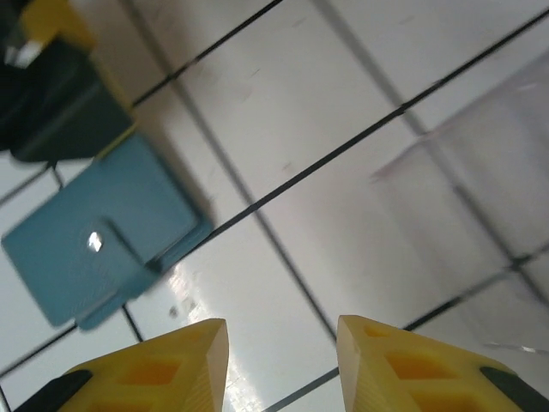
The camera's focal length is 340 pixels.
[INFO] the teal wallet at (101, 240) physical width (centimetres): 8
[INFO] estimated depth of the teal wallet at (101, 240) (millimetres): 192
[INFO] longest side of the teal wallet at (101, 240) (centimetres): 11
